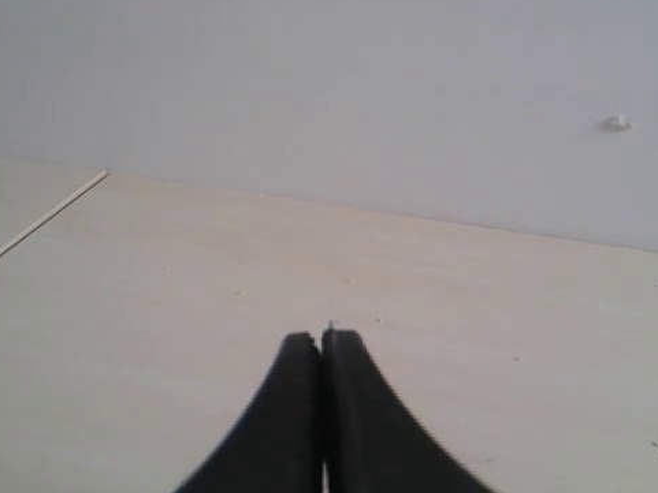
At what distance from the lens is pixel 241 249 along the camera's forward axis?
2.084ft

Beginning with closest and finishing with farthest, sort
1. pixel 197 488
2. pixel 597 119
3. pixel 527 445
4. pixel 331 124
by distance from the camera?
1. pixel 197 488
2. pixel 527 445
3. pixel 597 119
4. pixel 331 124

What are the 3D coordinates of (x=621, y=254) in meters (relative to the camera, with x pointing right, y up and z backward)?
(0.292, -0.007, -0.687)

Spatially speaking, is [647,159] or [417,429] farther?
[647,159]

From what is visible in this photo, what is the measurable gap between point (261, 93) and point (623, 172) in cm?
36.5

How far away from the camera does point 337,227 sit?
0.693 meters

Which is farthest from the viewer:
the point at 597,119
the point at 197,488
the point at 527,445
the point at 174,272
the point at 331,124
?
the point at 331,124

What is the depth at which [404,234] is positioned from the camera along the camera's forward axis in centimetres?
69.2

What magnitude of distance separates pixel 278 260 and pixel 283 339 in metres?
0.124

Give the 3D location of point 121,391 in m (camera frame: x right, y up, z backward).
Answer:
(-0.137, -0.095, -0.449)

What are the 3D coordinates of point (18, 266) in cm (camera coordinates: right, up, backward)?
(-26.6, -1.7, -57.7)

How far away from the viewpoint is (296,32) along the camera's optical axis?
64.6 centimetres

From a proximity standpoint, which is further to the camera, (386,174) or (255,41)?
(386,174)

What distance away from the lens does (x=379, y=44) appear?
0.637 metres

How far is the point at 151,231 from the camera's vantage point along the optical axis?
652 millimetres

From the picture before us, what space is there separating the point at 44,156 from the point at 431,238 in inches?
17.99

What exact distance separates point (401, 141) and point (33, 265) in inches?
14.46

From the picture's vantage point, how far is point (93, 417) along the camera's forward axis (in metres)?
0.427

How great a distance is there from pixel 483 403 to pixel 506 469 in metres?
0.057

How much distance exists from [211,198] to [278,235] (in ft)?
0.369

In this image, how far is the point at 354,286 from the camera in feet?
1.937

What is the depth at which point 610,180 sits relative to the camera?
66.7cm

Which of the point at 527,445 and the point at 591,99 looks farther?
the point at 591,99
